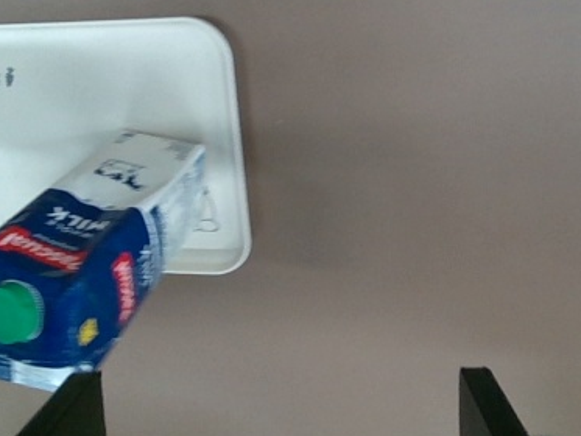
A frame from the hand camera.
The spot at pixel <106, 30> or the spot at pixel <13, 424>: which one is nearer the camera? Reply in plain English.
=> In the comparison between the spot at pixel <106, 30> and the spot at pixel <13, 424>, the closer to the camera is the spot at pixel <106, 30>.
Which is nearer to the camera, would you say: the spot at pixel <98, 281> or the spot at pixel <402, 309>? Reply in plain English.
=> Between the spot at pixel <98, 281> and the spot at pixel <402, 309>, the lens is nearest to the spot at pixel <98, 281>.
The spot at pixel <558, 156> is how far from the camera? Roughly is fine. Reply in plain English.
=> The spot at pixel <558, 156> lies at roughly 17 inches from the camera.
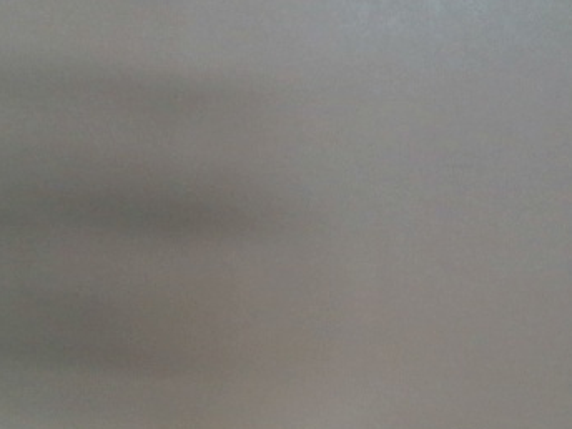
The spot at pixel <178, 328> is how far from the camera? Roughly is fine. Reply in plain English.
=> The spot at pixel <178, 328> lies at roughly 23 inches from the camera.
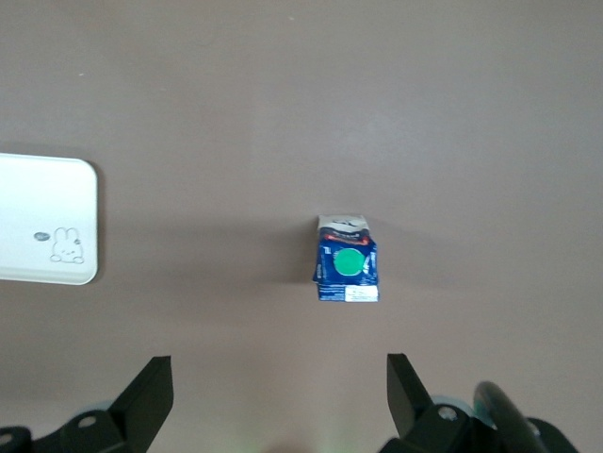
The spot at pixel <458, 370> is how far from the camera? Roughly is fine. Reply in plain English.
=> The spot at pixel <458, 370> lies at roughly 26 inches from the camera.
